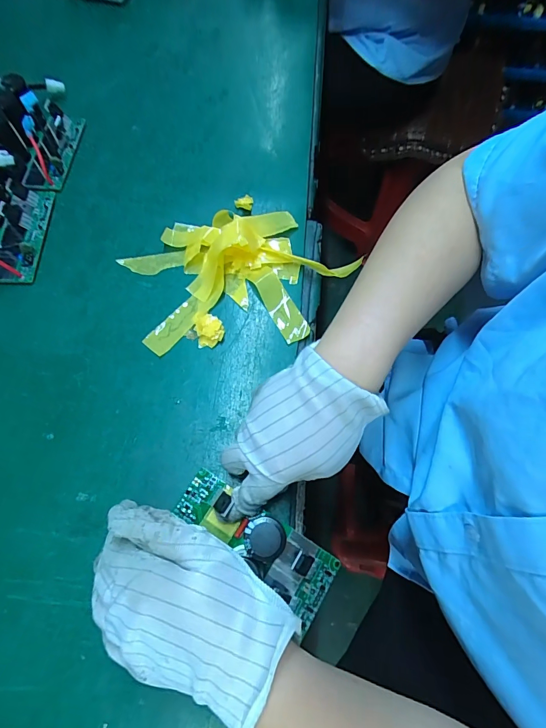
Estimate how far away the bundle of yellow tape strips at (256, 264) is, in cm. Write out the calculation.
Edges: (117, 261), (361, 258)
Physical span: about 25.2 cm
Span in pixels = sqrt((361 - 117)^2 + (261 - 258)^2) = 244 px
Focal length: about 380 px
Depth = focal length * physical span / span in pixels = 380 * 25.2 / 244 = 39.2 cm
